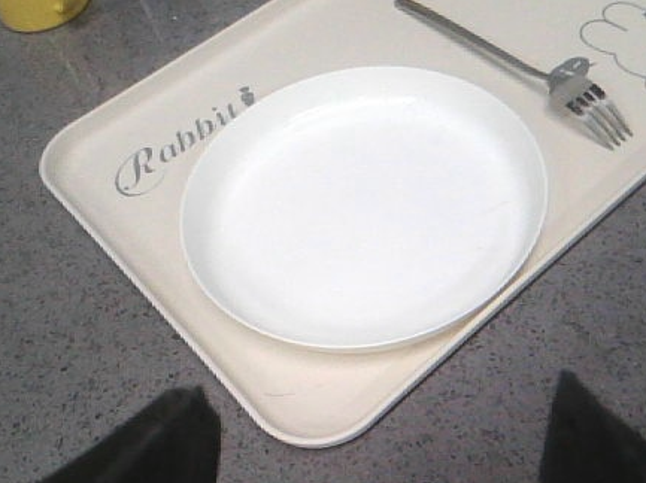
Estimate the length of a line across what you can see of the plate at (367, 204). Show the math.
Actual span: about 18.2 cm
Edge pixels: (181, 209), (545, 209)
Span in the image = 545 - 181 = 364 px
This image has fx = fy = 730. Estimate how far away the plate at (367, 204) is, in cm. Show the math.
Distance = focal length * actual span / span in the image = 730 * 18.2 / 364 = 36.5 cm
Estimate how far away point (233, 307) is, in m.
0.342
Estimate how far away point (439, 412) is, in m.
0.315
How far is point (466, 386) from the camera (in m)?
0.320
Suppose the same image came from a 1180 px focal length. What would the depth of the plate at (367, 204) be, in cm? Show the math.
Distance = focal length * actual span / span in the image = 1180 * 18.2 / 364 = 59.0 cm
